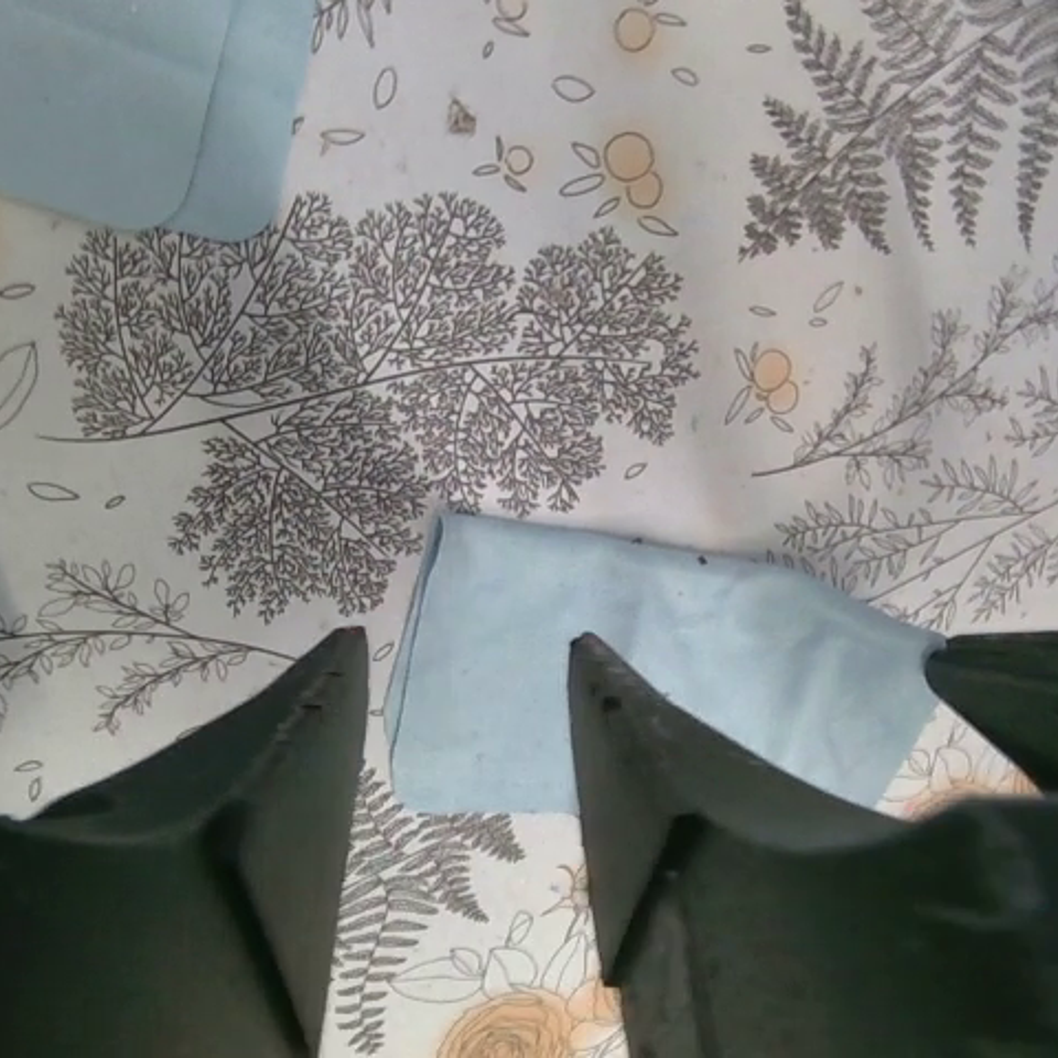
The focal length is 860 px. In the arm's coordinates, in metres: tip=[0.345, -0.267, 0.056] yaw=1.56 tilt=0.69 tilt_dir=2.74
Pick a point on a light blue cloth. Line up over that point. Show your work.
Light blue cloth: at (796, 671)
Where the gripper would land: (406, 579)
Error right in the image: about 0.104 m
Error up in the image: about -0.032 m
Image right, in the arm's axes = (cos(yaw), sin(yaw)) = (cos(1.56), sin(1.56)) = (0.011, 1.000)
Image up, in the arm's axes = (-sin(yaw), cos(yaw)) = (-1.000, 0.011)
Move = error right * image right + error up * image up = 0.104 * (0.011, 1.000) + (-0.032) * (-1.000, 0.011) = (0.033, 0.104) m
New position = tip + move = (0.345, -0.267) + (0.033, 0.104) = (0.378, -0.163) m
Distance to move = sqrt(0.033^2 + 0.104^2) = 0.109 m
Lined up already (within 0.02 m)? 0.109 >= 0.02, so no
